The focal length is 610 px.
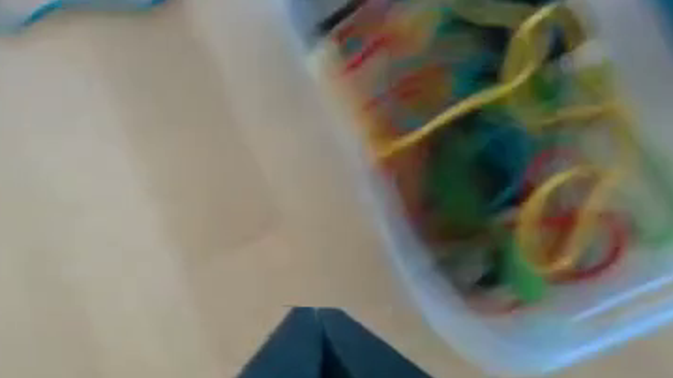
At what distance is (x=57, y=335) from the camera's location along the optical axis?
228 mm

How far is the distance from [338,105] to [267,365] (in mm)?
192

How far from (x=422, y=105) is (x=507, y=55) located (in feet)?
0.118

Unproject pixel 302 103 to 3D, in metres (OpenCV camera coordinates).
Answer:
(-0.015, -0.036, 0.260)

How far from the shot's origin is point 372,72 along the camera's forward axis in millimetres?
263

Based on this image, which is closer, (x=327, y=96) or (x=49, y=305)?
(x=49, y=305)

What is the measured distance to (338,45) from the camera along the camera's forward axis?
0.266m

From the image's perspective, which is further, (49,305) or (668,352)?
(668,352)

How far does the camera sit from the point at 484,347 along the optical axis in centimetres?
24.7

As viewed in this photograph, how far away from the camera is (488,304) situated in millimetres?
250

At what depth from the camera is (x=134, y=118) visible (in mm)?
250

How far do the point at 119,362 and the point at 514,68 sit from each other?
7.59 inches

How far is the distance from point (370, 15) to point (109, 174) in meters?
0.128

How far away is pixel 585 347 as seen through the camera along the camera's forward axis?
0.824ft

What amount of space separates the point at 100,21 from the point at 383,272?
162 millimetres

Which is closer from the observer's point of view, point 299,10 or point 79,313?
point 79,313

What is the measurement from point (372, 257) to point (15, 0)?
0.628 ft

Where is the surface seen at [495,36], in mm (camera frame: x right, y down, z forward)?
(63, -61, 262)

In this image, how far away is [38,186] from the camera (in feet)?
0.787

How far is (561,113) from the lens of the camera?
252 millimetres

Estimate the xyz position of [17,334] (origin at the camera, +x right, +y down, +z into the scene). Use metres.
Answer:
(-0.129, 0.059, 0.226)
